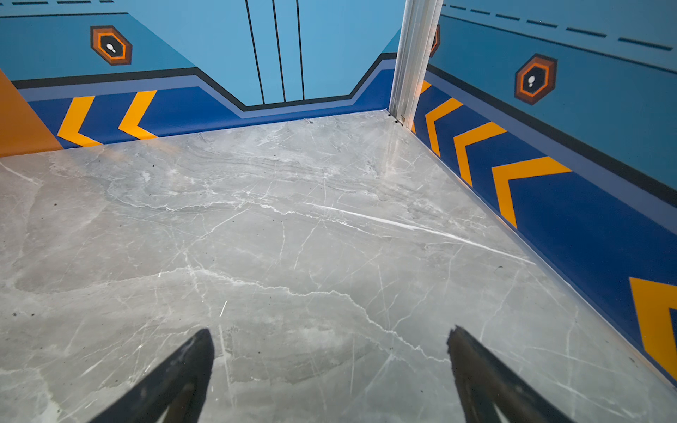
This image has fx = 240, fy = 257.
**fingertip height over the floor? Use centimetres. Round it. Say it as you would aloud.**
eight centimetres

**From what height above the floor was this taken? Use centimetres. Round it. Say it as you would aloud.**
nineteen centimetres

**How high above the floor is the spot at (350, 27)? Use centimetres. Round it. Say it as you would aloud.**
twelve centimetres

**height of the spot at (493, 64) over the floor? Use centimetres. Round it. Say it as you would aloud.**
ten centimetres

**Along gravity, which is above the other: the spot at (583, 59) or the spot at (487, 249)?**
the spot at (583, 59)

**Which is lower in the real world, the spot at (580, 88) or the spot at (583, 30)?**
the spot at (580, 88)

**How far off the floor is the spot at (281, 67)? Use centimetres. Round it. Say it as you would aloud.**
seven centimetres

